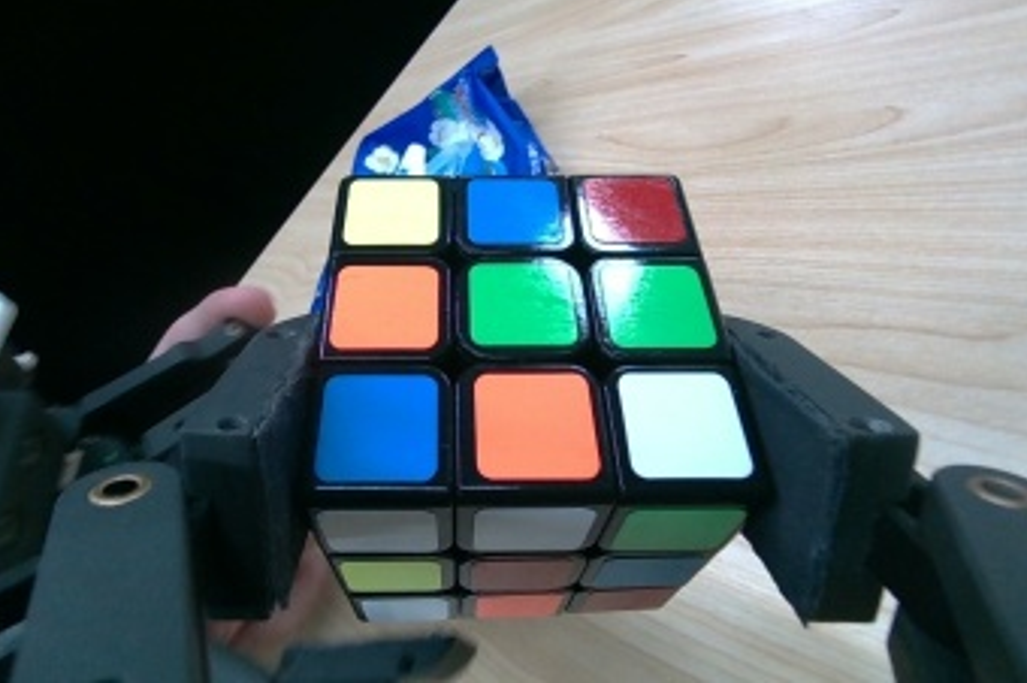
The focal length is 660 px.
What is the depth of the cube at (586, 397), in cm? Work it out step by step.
Real size: about 5.6 cm
Edge pixels: (320, 401), (742, 395)
Size in the image = sqrt((742 - 320)^2 + (401 - 395)^2) = 422 px
Distance from the camera = focal length * real size / size in the image = 660 * 5.6 / 422 = 8.8 cm
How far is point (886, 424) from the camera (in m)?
0.068
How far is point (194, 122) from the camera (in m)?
0.800
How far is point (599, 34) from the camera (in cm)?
41.6
